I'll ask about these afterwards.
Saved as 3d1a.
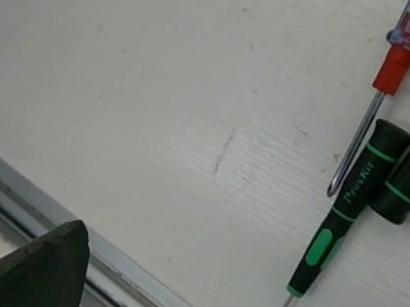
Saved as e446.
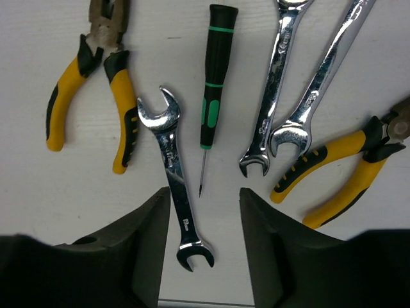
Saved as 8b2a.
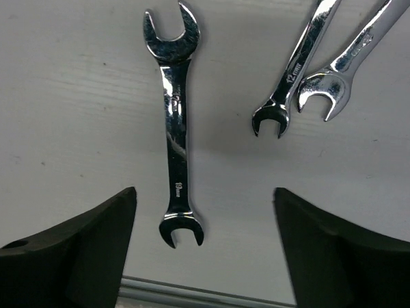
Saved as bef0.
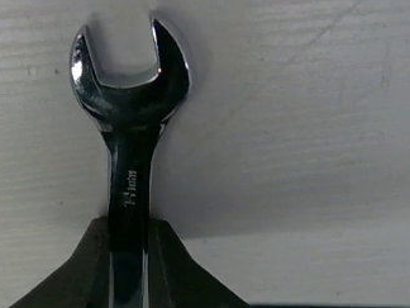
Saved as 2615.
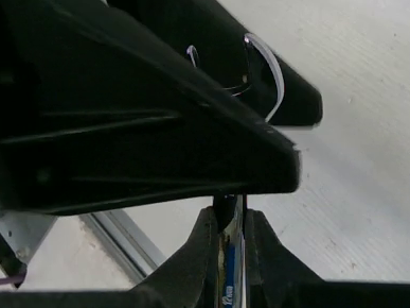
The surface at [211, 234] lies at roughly 116 mm from the camera.
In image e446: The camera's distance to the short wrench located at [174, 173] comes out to 213 mm.
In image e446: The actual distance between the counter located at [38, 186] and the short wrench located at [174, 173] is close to 136 mm.
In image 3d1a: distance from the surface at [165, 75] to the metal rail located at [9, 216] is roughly 154 mm
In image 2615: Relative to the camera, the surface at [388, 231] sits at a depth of 292 mm.
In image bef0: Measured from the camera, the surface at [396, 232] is 150 mm away.
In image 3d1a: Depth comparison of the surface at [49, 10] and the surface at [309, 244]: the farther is the surface at [49, 10].
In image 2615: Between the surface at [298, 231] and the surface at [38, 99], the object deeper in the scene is the surface at [298, 231].
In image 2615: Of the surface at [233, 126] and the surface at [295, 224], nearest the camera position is the surface at [233, 126].
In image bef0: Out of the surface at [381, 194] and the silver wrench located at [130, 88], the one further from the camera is the surface at [381, 194].
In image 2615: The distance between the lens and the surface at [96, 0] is 103 mm.
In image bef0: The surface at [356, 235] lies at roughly 150 mm from the camera.
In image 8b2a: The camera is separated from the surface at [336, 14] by 145 mm.
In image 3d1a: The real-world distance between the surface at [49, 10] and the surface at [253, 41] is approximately 149 mm.
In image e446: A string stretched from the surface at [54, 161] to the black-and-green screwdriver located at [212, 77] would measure 163 mm.
